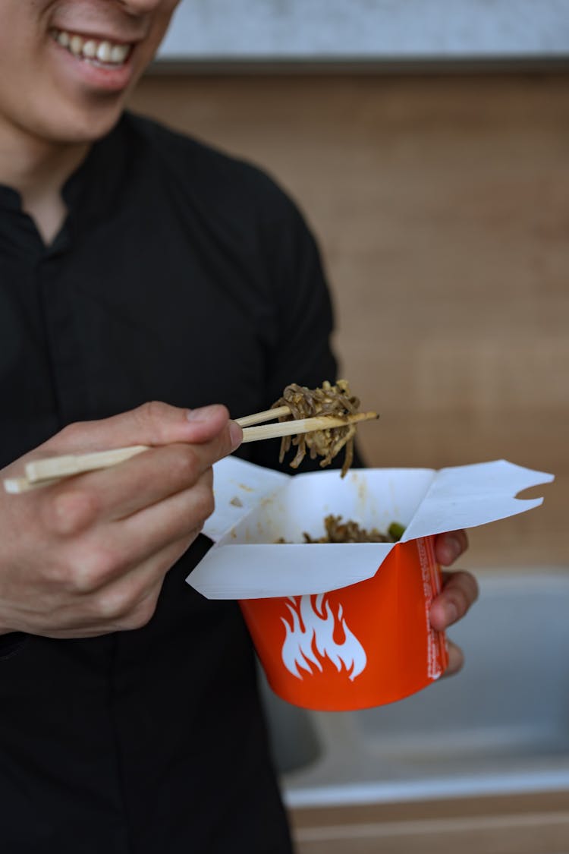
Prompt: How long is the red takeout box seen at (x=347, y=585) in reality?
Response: 0.185 m

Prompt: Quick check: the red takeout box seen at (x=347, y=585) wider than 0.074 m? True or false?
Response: True

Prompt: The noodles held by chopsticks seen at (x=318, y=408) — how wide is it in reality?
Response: 0.041 m

